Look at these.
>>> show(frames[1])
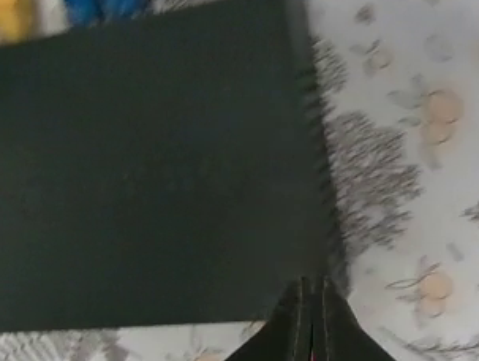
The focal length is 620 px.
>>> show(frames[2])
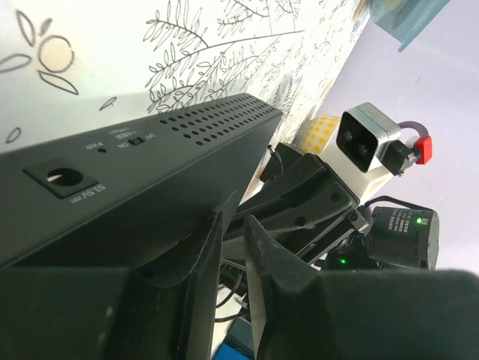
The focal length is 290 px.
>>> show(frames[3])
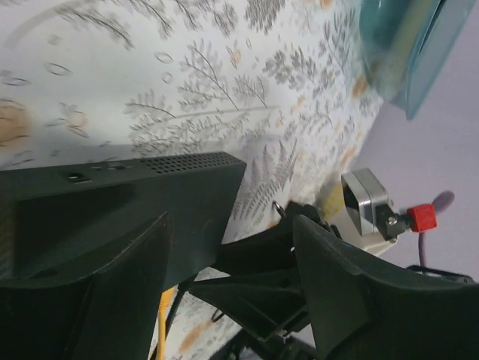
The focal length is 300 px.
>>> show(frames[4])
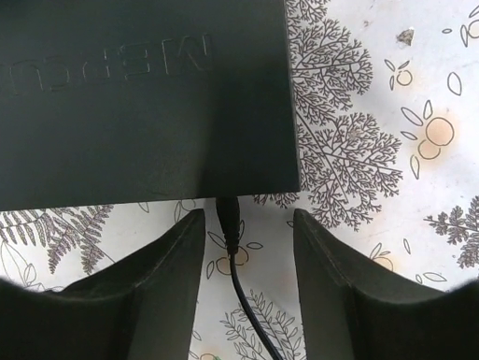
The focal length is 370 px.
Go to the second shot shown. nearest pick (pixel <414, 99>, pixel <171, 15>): pixel <171, 15>
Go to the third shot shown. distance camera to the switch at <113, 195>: 5.5 inches
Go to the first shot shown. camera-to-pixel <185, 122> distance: 7.5 inches
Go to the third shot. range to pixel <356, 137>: 24.0 inches
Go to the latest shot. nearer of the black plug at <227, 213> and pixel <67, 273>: the black plug at <227, 213>
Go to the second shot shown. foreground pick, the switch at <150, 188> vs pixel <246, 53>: the switch at <150, 188>
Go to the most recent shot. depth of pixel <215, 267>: 6.5 inches
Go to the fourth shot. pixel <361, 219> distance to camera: 5.8 inches
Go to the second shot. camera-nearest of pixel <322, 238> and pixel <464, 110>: pixel <322, 238>
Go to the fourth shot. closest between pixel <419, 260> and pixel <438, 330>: pixel <438, 330>
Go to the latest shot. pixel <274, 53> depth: 4.5 inches
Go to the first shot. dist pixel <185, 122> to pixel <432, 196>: 3.2 inches
